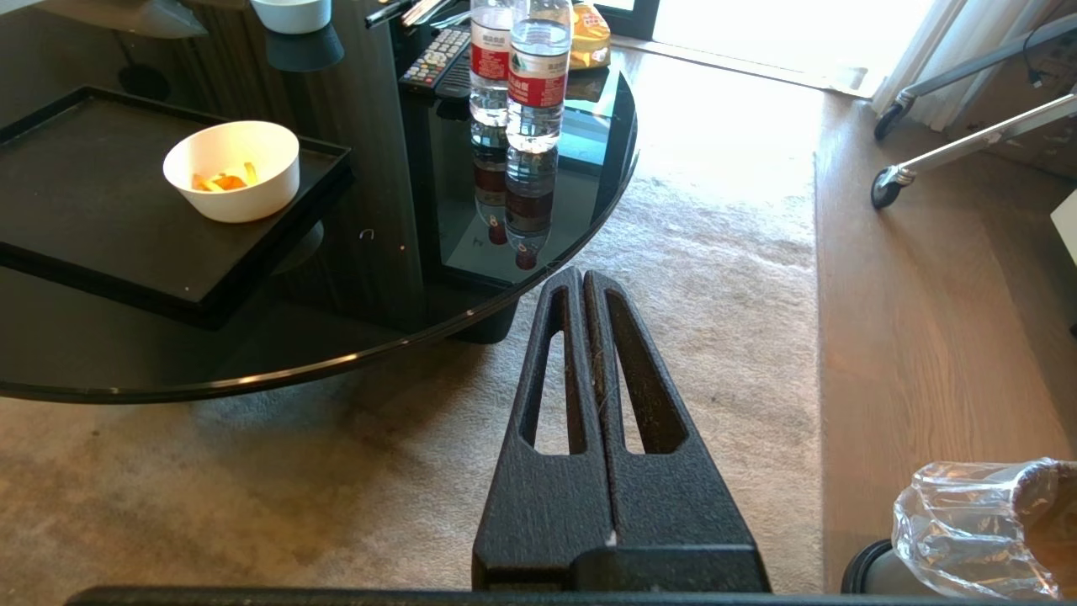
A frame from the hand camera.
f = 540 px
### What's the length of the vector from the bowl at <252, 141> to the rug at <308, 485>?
493 mm or so.

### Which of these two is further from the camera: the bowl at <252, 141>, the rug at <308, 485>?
the rug

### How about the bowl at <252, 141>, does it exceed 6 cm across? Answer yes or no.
yes

